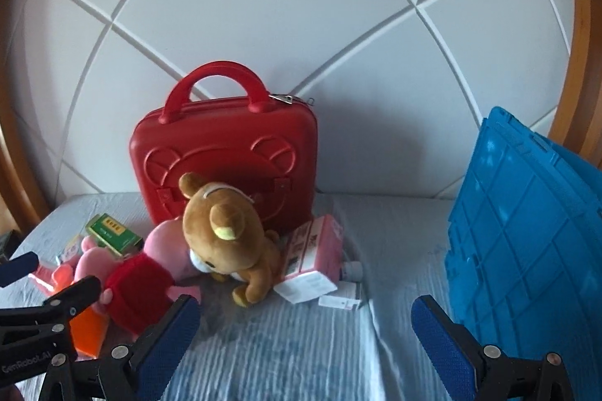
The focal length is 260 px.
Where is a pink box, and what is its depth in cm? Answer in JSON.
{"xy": [312, 259], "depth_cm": 33.4}
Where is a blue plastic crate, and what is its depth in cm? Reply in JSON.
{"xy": [515, 276], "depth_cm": 16.7}
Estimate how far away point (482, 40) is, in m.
0.331
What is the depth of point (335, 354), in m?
0.315
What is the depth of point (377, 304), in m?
0.374
